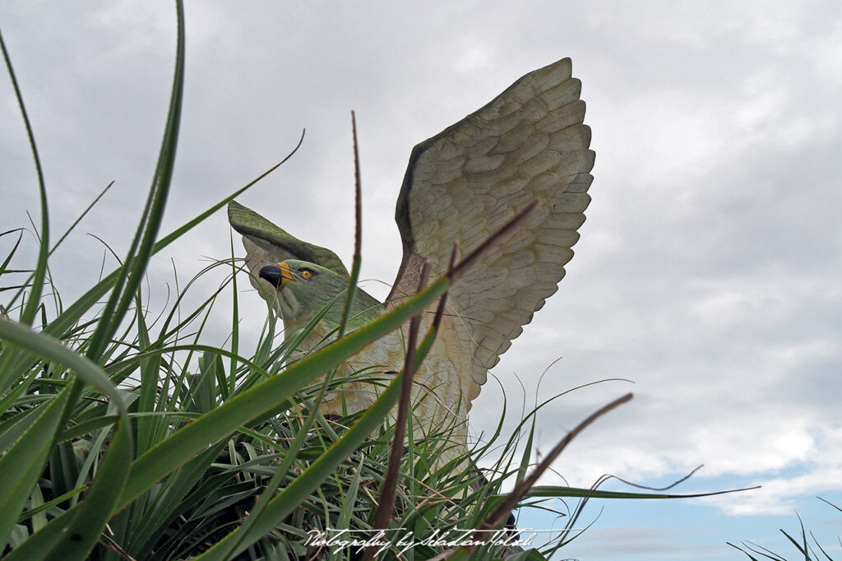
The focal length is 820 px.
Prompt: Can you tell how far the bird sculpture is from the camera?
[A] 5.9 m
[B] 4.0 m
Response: B

